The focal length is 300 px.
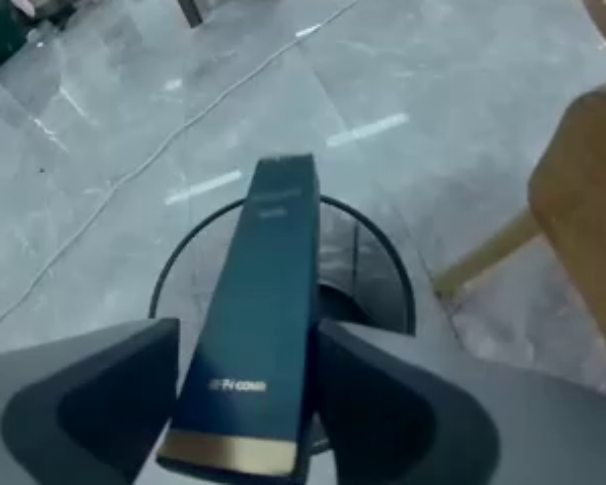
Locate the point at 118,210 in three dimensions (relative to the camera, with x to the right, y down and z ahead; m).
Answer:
(-0.458, -0.067, 0.679)

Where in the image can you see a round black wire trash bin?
[386, 260]

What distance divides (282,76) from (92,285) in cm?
73.9

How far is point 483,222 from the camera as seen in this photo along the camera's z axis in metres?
0.525

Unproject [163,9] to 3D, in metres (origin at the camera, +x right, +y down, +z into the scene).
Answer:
(-0.756, -1.292, 1.276)

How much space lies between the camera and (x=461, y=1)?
0.808 metres

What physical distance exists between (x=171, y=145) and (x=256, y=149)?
25.8 centimetres

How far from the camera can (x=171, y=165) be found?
2.328 ft

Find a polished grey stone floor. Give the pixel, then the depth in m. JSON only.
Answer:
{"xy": [201, 122], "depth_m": 0.761}

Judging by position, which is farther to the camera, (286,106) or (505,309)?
(286,106)

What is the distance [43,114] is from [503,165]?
5.636 ft

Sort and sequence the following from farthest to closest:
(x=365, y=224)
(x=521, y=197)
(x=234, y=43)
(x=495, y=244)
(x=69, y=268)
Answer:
1. (x=234, y=43)
2. (x=69, y=268)
3. (x=521, y=197)
4. (x=495, y=244)
5. (x=365, y=224)

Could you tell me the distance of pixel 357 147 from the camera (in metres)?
0.636

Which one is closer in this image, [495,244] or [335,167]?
[495,244]

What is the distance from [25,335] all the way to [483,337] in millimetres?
933

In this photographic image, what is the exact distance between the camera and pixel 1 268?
26.13 inches

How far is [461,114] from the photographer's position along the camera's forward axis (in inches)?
24.57

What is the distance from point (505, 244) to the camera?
1.051 ft

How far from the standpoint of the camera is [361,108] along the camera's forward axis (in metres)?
0.680
